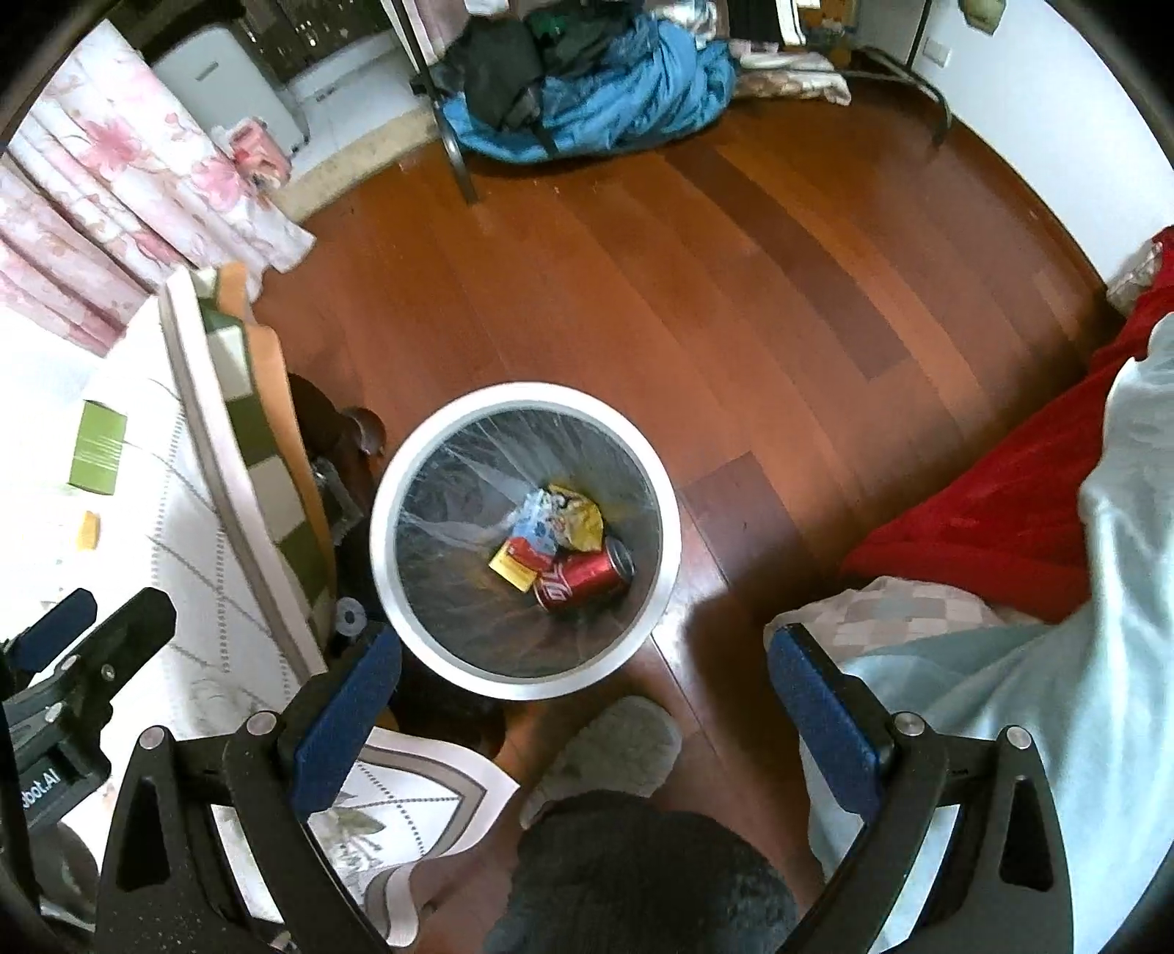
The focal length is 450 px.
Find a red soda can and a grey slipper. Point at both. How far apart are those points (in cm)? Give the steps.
Red soda can: at (577, 577), depth ≈ 51.7 cm
Grey slipper: at (629, 750), depth ≈ 48.2 cm
Gap in the image plane ≈ 22.0 cm
Depth gap = 51.7 - 48.2 = 3.5 cm
Straight-line distance = √(gap in the image plane² + depth gap²) = √(22.0² + 3.5²) = 22.3 cm
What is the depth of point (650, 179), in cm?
72.3
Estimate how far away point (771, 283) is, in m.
0.648
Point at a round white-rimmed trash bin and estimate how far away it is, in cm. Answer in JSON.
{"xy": [450, 494], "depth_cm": 43.6}
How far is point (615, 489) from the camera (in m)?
0.438
